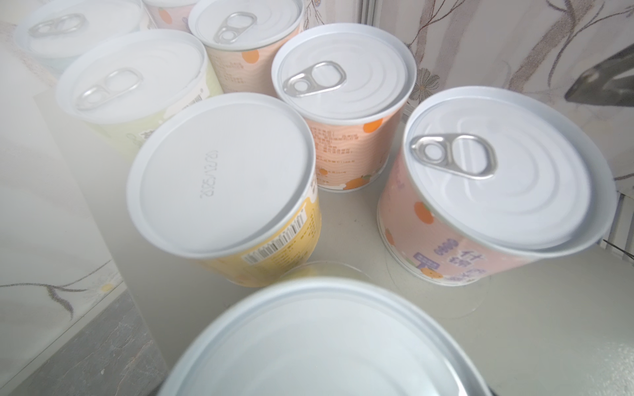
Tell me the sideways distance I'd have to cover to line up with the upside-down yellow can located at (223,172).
left by 1.6 inches
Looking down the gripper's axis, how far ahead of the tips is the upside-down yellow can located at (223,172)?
0.9 inches
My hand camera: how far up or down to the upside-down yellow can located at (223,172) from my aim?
up by 2.2 inches
